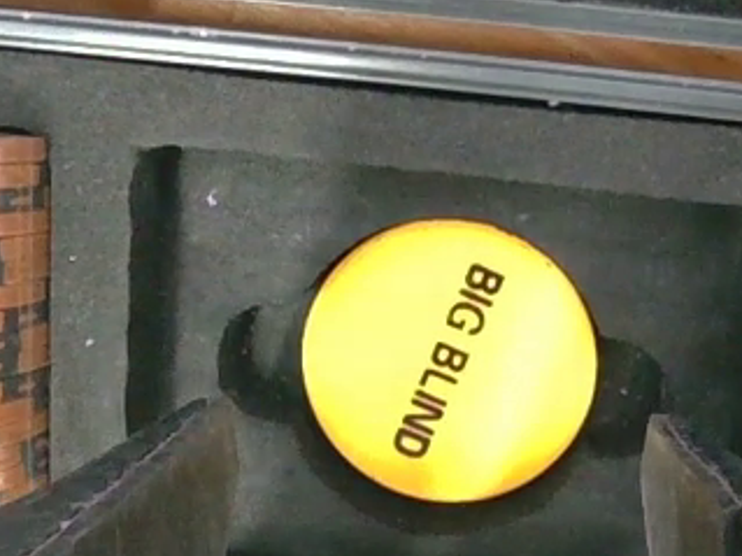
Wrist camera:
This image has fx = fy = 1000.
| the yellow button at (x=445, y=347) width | 46 millimetres |
